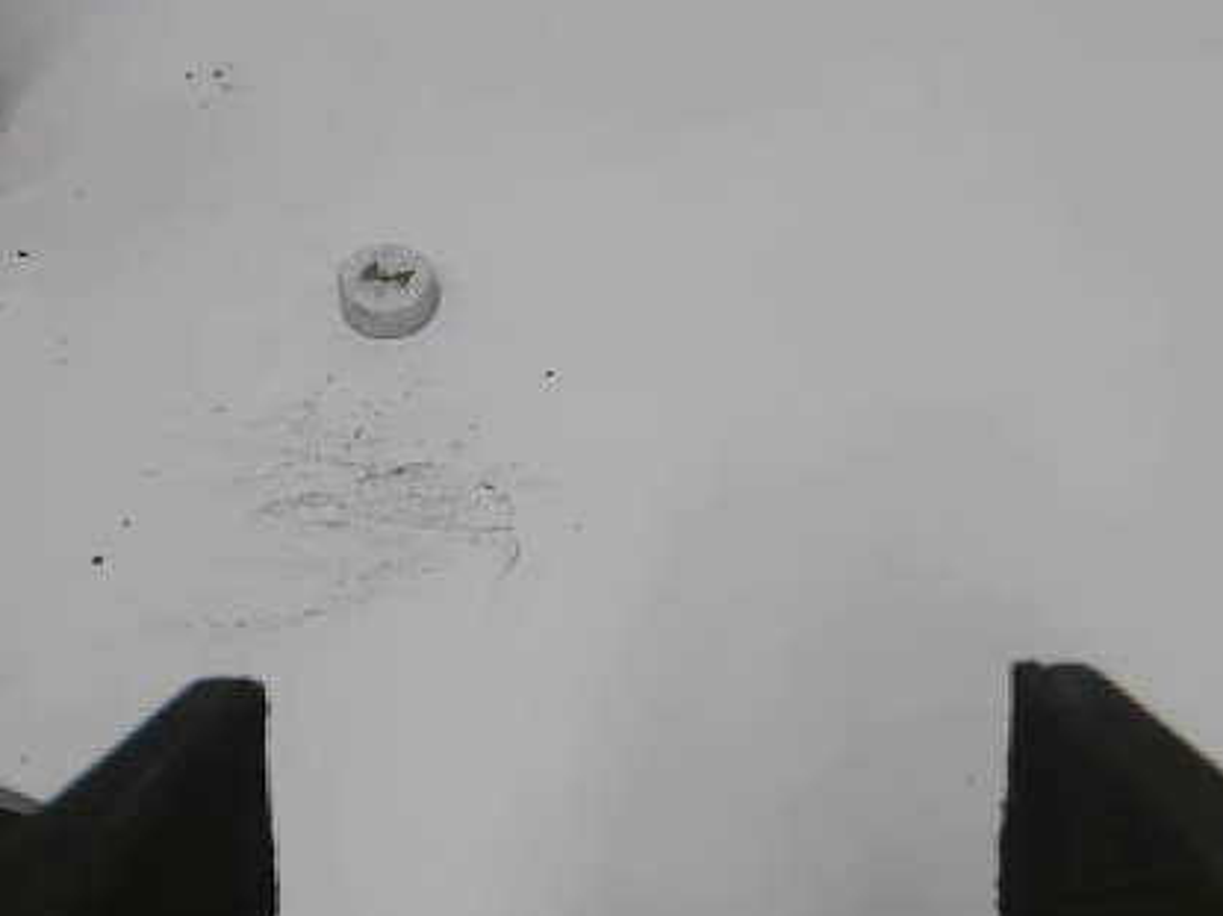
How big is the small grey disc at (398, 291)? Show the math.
Actual size ≈ 3.1 cm
Edge pixels: (337, 291), (440, 291)
Size in the image = 440 - 337 = 103 px
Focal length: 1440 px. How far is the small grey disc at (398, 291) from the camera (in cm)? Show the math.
Depth = focal length * actual size / size in the image = 1440 * 3.1 / 103 = 43.3 cm
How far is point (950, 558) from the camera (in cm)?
41.9
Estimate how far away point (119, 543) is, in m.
0.397
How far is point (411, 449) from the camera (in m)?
0.424
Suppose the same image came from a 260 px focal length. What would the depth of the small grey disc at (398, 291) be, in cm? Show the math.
Depth = focal length * actual size / size in the image = 260 * 3.1 / 103 = 7.8 cm
